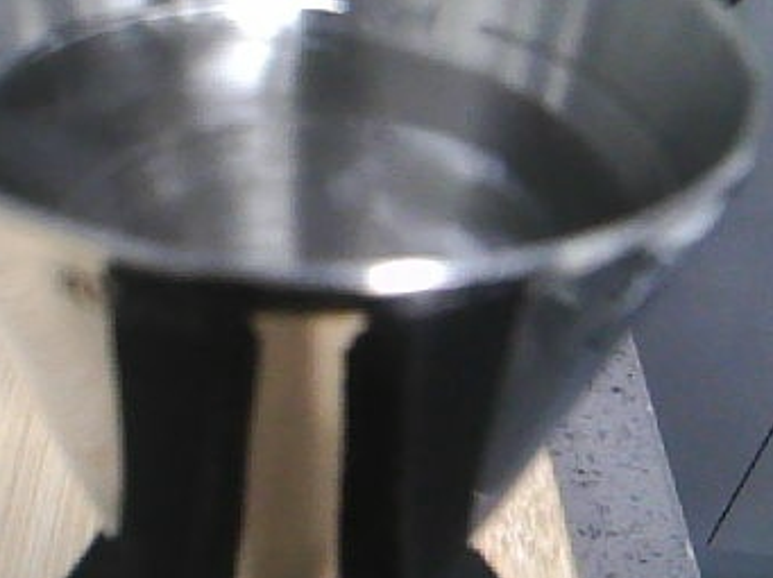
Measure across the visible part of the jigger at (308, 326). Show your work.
True size: about 4.7 cm
Endpoints: (50, 425), (749, 157)
Size in pixels = sqrt((749 - 50)^2 + (425 - 157)^2) = 749 px
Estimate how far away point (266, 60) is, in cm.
10.4
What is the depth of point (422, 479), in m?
0.067
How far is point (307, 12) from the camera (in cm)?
10.4
